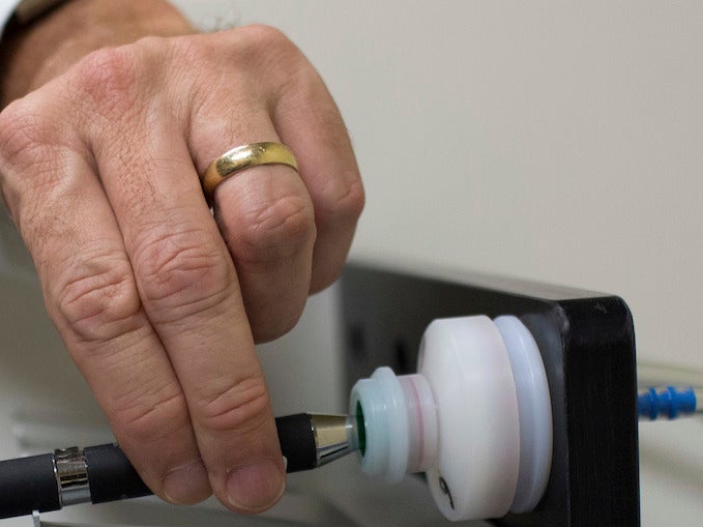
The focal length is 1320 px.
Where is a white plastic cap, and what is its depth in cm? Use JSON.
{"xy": [463, 418], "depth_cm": 28.5}
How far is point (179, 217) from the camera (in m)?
0.306
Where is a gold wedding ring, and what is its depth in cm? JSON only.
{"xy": [244, 162], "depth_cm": 31.5}
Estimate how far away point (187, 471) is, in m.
0.312
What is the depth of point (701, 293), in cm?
40.5
